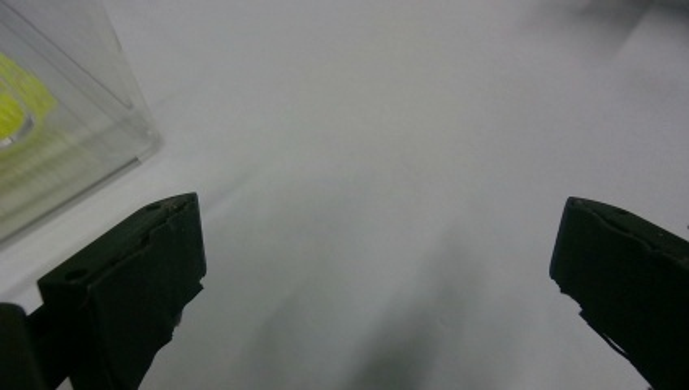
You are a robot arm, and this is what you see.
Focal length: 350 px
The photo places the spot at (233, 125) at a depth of 0.166 m.
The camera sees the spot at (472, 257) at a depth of 0.146 m.
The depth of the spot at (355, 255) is 0.139 m.
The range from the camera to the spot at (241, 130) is 0.165 m.
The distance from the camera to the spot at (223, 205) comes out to 0.142 m.
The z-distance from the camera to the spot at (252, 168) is 0.155 m.
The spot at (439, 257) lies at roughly 0.144 m from the camera.
